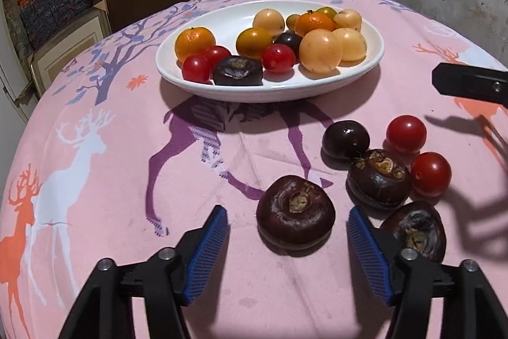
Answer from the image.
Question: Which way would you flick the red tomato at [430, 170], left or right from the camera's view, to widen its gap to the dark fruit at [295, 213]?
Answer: right

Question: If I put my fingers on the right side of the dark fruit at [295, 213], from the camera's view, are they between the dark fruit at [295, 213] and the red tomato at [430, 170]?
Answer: yes

